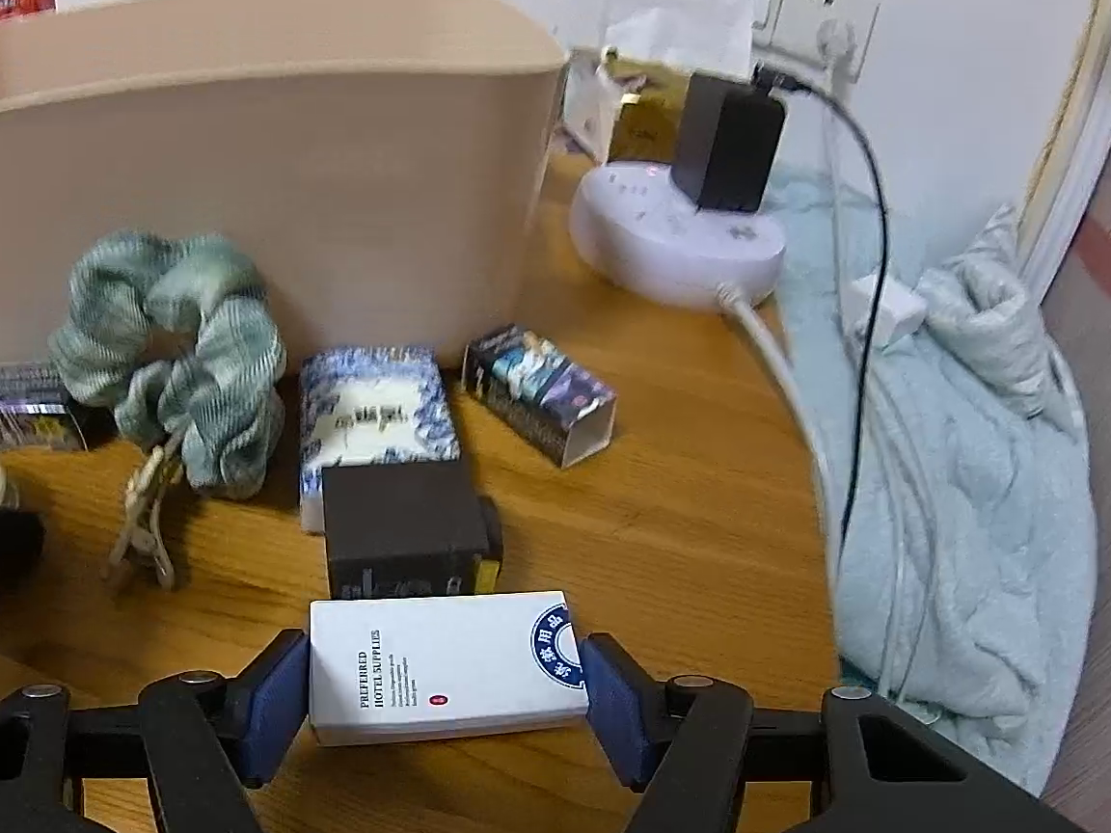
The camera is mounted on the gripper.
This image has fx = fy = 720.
Left/right direction to push the brown block at <407, 539> to the white power strip: right.
the white card box at <445, 667> is the destination; in depth from the camera, the white power strip goes closer
direction to move the socket plate at <826, 12> to reach the blue-and-white tissue pack, left or right: left
In the image, the white card box at <445, 667> is, relative to the white power strip, on the left.
With the socket plate at <826, 12> as reference, camera depth of the white power strip: closer.
In the camera's frame, moving the white card box at <445, 667> to where the small dark printed box at <536, 393> is takes 3 centimetres to the right, 7 centimetres up and 9 centimetres forward.
